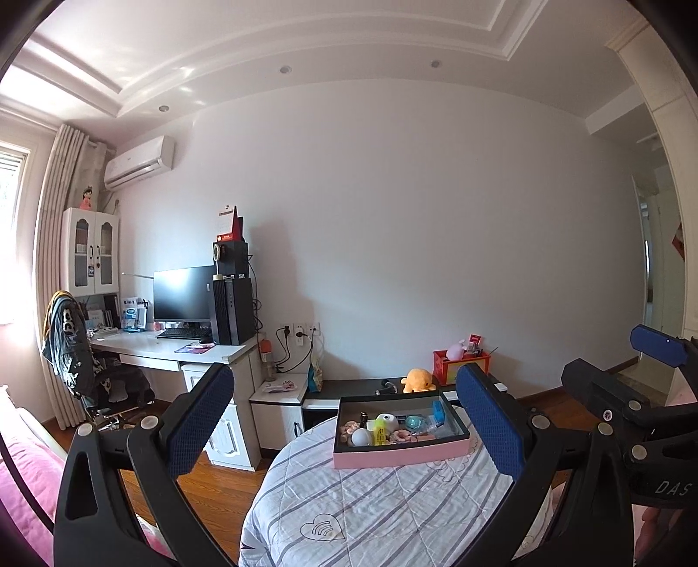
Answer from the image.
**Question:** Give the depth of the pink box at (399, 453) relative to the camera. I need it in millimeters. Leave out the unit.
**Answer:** 454

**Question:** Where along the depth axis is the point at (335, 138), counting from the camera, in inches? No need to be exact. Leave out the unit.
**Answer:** 66

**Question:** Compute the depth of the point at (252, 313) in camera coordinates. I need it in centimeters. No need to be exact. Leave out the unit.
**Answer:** 163

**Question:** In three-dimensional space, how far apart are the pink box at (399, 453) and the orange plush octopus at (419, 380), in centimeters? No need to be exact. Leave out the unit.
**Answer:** 101

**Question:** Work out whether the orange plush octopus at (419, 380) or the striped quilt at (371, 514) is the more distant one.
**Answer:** orange plush octopus

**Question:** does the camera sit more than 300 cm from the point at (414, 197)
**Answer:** no

